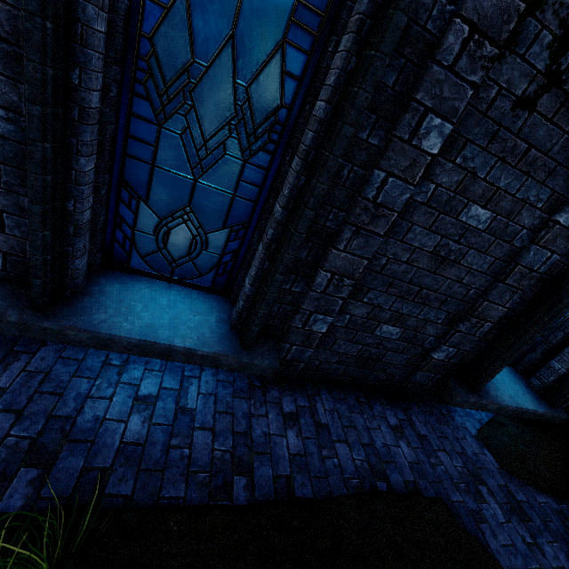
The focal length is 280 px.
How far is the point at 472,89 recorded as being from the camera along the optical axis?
2.03 m

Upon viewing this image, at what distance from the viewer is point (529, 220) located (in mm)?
2797

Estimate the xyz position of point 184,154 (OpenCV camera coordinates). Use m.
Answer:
(-0.85, -1.10, 2.41)

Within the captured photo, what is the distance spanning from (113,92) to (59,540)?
2.88 meters

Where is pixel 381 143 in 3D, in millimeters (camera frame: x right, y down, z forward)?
(756, -1094, 2209)

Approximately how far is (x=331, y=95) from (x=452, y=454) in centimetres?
428

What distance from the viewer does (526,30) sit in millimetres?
1942

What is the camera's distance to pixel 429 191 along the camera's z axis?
2480 mm

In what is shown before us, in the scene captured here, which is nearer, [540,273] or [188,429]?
[188,429]

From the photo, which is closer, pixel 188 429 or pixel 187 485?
pixel 187 485

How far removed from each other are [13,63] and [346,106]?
201cm

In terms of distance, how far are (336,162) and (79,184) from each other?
182 cm

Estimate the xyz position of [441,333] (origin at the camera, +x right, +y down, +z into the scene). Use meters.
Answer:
(1.95, 0.61, 3.53)

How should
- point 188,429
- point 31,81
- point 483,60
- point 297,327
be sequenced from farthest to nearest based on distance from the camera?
point 297,327 → point 188,429 → point 483,60 → point 31,81

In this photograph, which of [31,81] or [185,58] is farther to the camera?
[185,58]

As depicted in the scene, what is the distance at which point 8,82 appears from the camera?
5.63ft

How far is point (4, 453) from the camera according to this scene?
6.46 ft

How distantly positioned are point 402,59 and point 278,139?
1.03 meters

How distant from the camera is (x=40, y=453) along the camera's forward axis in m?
2.04

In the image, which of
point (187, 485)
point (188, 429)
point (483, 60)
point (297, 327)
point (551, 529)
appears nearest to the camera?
point (483, 60)

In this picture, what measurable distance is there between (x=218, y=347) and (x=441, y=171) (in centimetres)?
252

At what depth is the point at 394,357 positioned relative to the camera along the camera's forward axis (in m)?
3.66

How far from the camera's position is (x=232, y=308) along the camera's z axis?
125 inches
